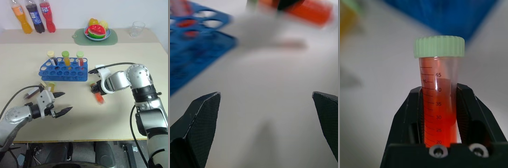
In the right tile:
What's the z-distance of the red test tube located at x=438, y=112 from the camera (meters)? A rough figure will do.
0.09 meters
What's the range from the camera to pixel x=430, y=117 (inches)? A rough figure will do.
4 inches
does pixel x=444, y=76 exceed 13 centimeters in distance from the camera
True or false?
false
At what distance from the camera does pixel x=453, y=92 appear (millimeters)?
88 millimeters
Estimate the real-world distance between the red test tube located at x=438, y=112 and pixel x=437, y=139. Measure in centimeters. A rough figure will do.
2 centimeters
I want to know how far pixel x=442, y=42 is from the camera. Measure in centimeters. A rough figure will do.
8 centimeters
